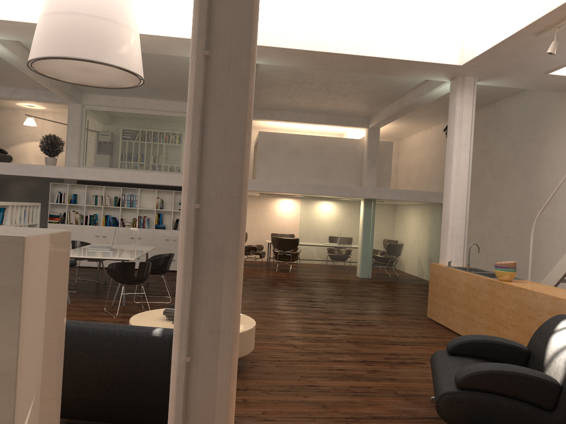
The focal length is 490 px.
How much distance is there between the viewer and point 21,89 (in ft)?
49.1

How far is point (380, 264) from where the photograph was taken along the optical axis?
15.8 metres

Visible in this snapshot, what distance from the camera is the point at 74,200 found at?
48.5ft

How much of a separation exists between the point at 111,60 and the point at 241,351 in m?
3.80

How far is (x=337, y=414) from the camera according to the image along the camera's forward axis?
16.6 ft

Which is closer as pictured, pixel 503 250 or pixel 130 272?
pixel 130 272

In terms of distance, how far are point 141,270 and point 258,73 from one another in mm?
5590

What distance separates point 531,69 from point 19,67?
1090 cm

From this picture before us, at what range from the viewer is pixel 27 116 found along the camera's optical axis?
1874 cm

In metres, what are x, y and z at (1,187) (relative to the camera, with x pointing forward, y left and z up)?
(18.65, 10.72, 0.94)

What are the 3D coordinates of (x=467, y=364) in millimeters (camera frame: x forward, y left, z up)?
(5045, -1903, -1573)

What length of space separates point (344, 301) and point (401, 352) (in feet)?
13.6

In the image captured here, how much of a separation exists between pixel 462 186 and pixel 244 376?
6146mm

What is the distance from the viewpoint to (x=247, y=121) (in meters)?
3.09

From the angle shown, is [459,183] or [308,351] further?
[459,183]

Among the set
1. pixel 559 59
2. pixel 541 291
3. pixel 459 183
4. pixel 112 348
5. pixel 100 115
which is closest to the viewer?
pixel 112 348

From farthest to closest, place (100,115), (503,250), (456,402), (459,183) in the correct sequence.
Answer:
(100,115) → (503,250) → (459,183) → (456,402)

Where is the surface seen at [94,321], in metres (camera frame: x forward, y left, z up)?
(8.35, 3.21, -1.86)

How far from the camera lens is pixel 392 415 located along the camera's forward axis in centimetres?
512

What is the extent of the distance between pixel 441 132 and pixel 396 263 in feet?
15.3

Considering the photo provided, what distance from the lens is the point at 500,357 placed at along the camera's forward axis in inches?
207

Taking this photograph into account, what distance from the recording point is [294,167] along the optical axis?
54.2ft
